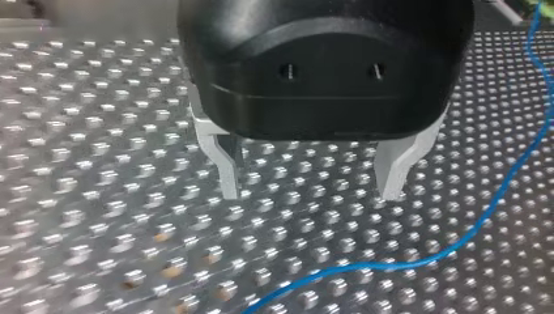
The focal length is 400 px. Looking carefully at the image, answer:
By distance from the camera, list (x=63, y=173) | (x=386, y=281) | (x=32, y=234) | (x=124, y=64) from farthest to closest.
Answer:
(x=124, y=64) → (x=386, y=281) → (x=63, y=173) → (x=32, y=234)

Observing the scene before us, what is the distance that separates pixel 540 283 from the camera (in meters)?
0.27

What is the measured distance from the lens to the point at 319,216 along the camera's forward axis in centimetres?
24.5

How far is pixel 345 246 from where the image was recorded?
238 mm

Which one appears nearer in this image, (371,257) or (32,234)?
(32,234)

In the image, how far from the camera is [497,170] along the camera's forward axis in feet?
1.09

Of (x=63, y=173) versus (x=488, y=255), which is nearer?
(x=63, y=173)

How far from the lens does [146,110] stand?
0.25 meters

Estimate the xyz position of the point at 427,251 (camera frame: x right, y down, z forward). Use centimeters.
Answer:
(9.4, 5.3, 25.7)

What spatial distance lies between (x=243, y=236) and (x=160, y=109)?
10.0 cm

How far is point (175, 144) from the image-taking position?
9.56 inches

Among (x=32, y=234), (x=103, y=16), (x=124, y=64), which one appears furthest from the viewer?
(x=103, y=16)

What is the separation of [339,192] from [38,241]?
0.560ft

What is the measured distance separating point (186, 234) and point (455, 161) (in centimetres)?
22.5

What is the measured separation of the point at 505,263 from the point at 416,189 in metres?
0.08

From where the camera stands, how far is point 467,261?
0.860 feet

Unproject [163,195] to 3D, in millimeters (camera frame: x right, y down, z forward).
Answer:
(-65, 14, 219)

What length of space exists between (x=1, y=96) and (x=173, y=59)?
10.8cm

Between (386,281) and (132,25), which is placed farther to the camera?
(132,25)

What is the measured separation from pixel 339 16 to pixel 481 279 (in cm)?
24.3

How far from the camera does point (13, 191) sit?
194mm

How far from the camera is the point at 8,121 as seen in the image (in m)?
0.22

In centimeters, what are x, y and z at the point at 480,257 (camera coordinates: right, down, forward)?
(13.4, 5.9, 26.8)
